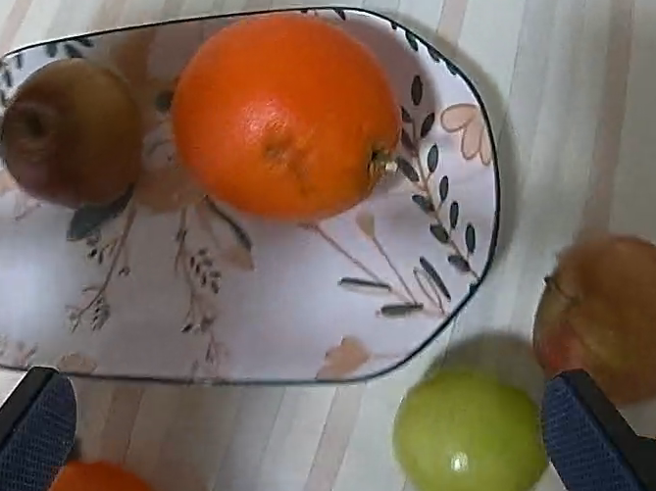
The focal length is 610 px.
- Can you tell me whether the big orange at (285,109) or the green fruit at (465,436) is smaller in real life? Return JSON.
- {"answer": "green fruit"}
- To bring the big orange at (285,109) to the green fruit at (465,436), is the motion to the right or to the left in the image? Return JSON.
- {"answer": "right"}
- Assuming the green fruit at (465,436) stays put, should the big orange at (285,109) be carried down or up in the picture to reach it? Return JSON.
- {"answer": "down"}
